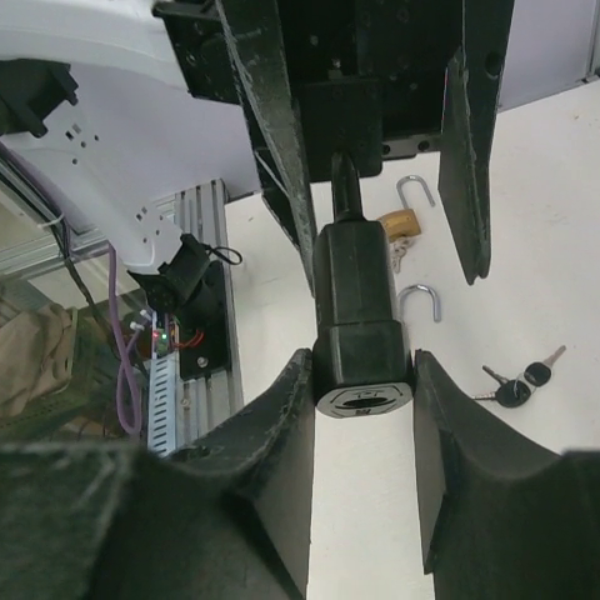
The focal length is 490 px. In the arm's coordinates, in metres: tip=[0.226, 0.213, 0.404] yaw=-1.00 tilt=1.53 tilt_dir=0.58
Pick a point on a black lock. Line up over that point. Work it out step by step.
Black lock: at (361, 353)
Where the gripper would land: (368, 361)
Gap right in the image ≈ 0.000 m
Gap up in the image ≈ -0.004 m
Image right, in the arm's axes = (cos(yaw), sin(yaw)) = (cos(-1.00), sin(-1.00)) = (0.540, -0.841)
Image up, in the arm's axes = (-sin(yaw), cos(yaw)) = (0.841, 0.540)
Move = gap right · image right + gap up · image up = 0.000 · (0.540, -0.841) + (-0.004) · (0.841, 0.540) = (-0.003, -0.002) m
New position = tip + move = (0.226, 0.213) + (-0.003, -0.002) = (0.223, 0.211) m
Length of the move = √((-0.003)² + (-0.002)²) = 0.004 m
Lined up before moving (within 0.02 m)? 0.004 < 0.02, so yes
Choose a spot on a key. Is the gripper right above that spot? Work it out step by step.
Key: at (539, 371)
Where the gripper would land: (368, 361)
Gap right in the image ≈ 0.116 m
Gap up in the image ≈ 0.190 m, ignoring height (the point only appears below the landing spot because of the viewpoint)
Image right, in the arm's axes = (cos(yaw), sin(yaw)) = (cos(-1.00), sin(-1.00)) = (0.540, -0.841)
Image up, in the arm's axes = (-sin(yaw), cos(yaw)) = (0.841, 0.540)
Move = gap right · image right + gap up · image up = 0.116 · (0.540, -0.841) + 0.190 · (0.841, 0.540) = (0.222, 0.005) m
New position = tip + move = (0.226, 0.213) + (0.222, 0.005) = (0.448, 0.218) m
Length of the move = √(0.222² + 0.005²) = 0.222 m
Lined up (within 0.02 m)? 0.222 ≥ 0.02, so no
